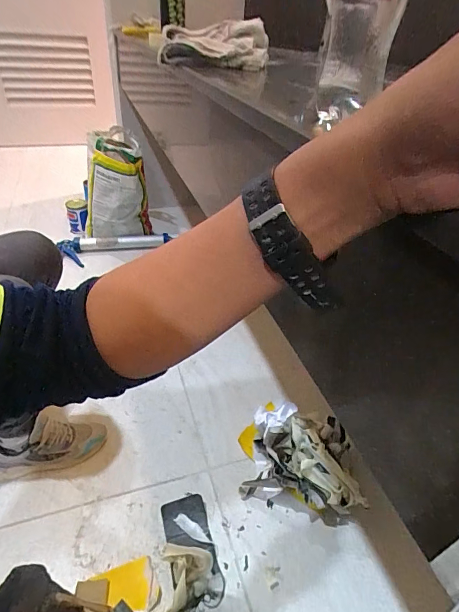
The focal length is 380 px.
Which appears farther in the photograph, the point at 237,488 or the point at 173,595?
the point at 237,488

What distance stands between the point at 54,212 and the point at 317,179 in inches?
73.93

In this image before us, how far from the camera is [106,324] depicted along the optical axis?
26.6 cm

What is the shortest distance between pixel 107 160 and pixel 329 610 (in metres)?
1.504

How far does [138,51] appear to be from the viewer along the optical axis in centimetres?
189.5

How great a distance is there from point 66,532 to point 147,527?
169 mm

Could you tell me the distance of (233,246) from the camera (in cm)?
22.4

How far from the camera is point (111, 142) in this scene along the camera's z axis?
146.7 centimetres

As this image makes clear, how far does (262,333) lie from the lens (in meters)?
1.205

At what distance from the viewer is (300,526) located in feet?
2.732

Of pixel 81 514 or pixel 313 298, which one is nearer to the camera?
pixel 313 298

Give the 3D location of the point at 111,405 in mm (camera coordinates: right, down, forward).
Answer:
(-323, 274, 1039)

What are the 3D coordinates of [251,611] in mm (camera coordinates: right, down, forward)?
(41, 578, 717)

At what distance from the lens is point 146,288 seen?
252 mm

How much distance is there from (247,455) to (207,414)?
6.35 inches

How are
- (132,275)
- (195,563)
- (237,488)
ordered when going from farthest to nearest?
(237,488)
(195,563)
(132,275)

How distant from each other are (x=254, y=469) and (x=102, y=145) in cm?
127.1

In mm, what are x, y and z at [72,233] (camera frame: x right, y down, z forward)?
(-724, -334, 1749)

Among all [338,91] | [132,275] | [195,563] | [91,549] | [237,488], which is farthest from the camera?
[237,488]

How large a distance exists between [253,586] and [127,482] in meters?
0.350

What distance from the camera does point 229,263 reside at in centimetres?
22.6

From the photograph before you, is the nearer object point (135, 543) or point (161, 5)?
point (135, 543)

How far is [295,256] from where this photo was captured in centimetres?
21.1
